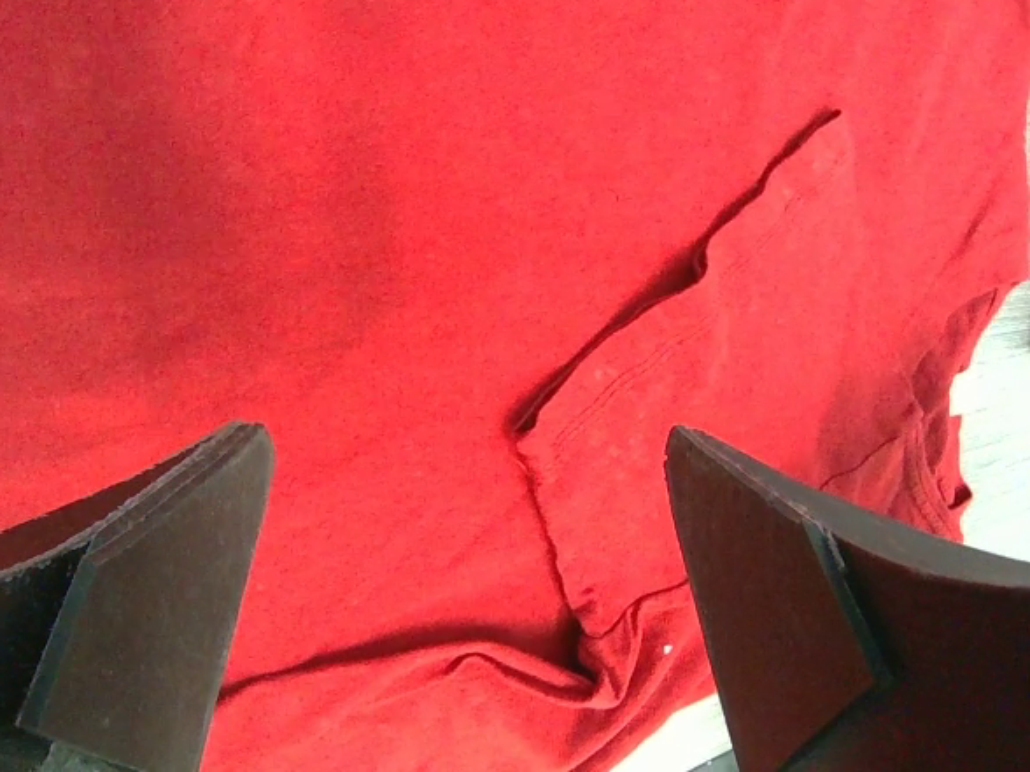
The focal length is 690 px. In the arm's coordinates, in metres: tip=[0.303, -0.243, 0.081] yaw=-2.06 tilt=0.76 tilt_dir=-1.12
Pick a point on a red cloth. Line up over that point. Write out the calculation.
Red cloth: pixel (372, 195)
Where the gripper would land: (362, 365)
Offset right in the image ≈ 0.005 m
Offset up in the image ≈ 0.049 m
Image right, in the arm's axes = (cos(yaw), sin(yaw)) = (cos(-2.06), sin(-2.06)) = (-0.470, -0.883)
Image up, in the arm's axes = (-sin(yaw), cos(yaw)) = (0.883, -0.470)
Move = offset right * image right + offset up * image up = 0.005 * (-0.470, -0.883) + 0.049 * (0.883, -0.470) = (0.041, -0.027) m
New position = tip + move = (0.303, -0.243) + (0.041, -0.027) = (0.344, -0.270) m
Distance to move = sqrt(0.041^2 + (-0.027)^2) = 0.049 m
Lined up before the move (within 0.02 m)? 0.049 >= 0.02, so no
